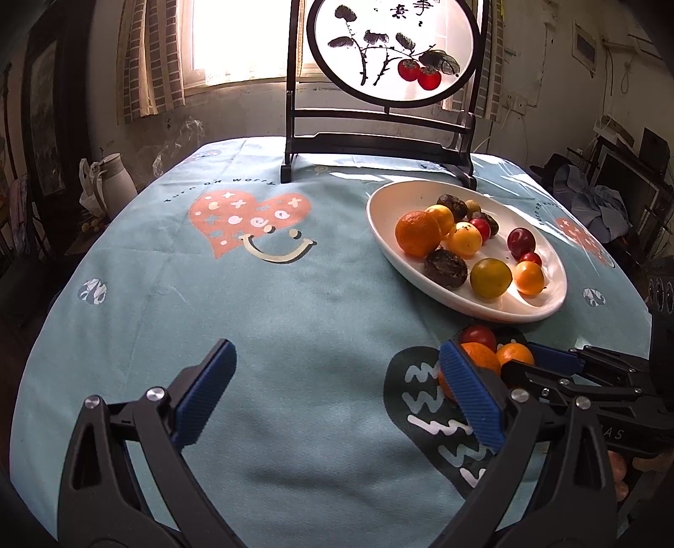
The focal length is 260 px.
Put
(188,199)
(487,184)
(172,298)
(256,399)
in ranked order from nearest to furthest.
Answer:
(256,399) < (172,298) < (188,199) < (487,184)

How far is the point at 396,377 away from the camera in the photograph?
0.166 meters

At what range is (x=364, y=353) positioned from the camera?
0.590 ft

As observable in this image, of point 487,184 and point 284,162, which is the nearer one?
point 284,162

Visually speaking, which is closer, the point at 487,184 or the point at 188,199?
the point at 188,199

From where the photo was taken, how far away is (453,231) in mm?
259

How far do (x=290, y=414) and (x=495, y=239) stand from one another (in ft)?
1.046

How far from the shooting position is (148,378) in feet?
0.461

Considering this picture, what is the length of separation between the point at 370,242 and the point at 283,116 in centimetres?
89.6

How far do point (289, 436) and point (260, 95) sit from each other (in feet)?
3.593

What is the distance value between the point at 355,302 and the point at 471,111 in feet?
1.471

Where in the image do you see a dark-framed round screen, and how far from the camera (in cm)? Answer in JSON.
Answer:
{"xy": [394, 51], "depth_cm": 31.9}

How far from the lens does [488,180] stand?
1.548 ft

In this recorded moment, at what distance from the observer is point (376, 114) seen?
39.8 centimetres

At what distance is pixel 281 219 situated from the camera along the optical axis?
0.978 ft

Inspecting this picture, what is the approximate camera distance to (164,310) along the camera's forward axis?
0.184 m

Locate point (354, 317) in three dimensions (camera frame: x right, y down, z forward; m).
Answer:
(0.014, 0.040, 0.204)

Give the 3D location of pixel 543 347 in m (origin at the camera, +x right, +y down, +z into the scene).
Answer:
(0.162, 0.063, 0.147)
